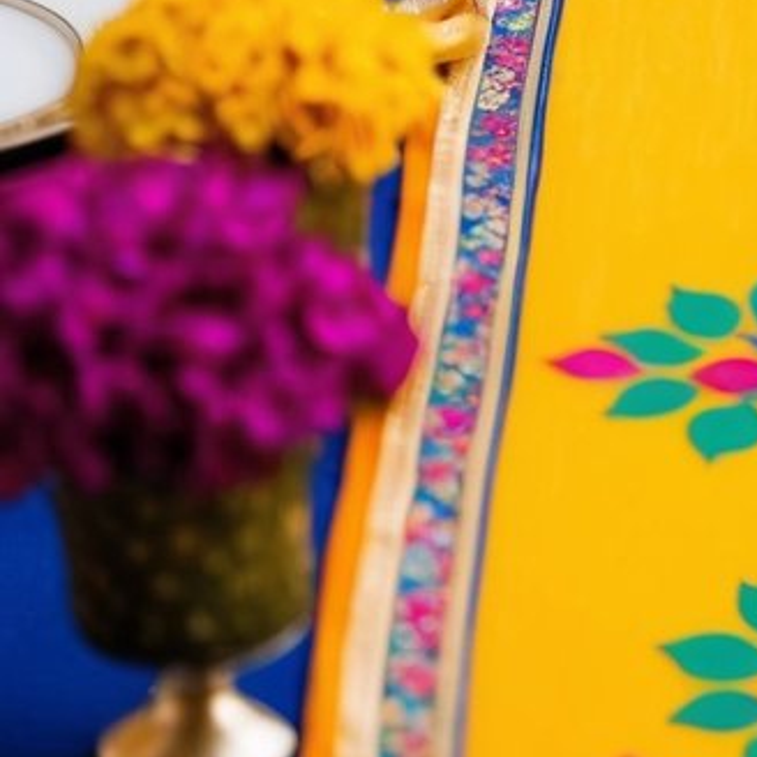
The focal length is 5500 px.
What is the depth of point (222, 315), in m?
1.992
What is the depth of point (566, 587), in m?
2.175
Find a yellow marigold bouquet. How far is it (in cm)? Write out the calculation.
Pixel: (257, 65)
Edges: (79, 61), (432, 70)
Apparent size = √((432 - 79)² + (70 - 61)²) = 353 px
Real size ≈ 13.9 cm
Depth = focal length × real size / apparent size = 5500 × 13.9 / 353 = 216.6 cm
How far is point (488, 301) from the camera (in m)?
2.335
